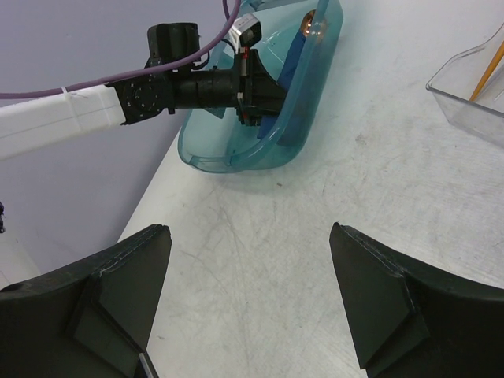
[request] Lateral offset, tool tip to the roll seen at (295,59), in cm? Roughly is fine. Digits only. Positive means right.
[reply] +7
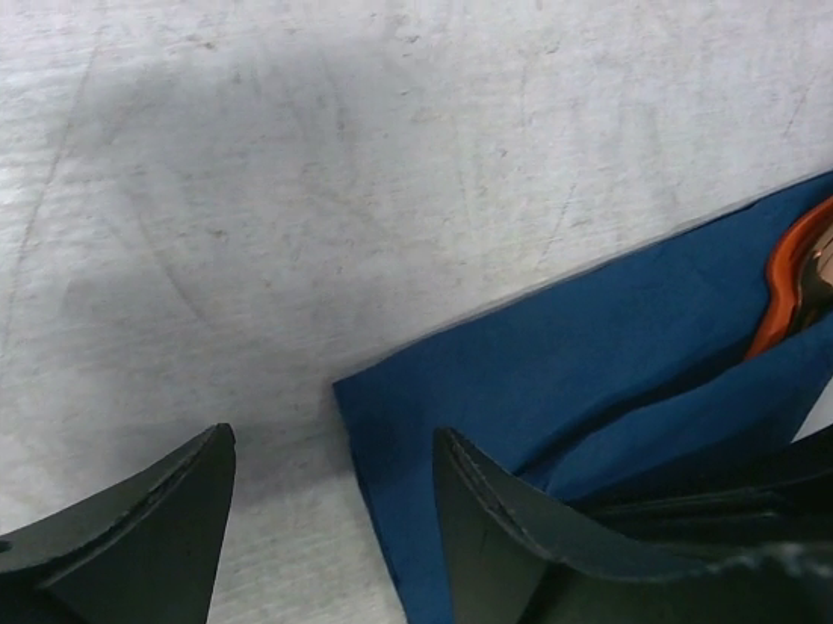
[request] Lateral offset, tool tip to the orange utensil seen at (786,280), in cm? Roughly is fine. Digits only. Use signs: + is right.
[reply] +15
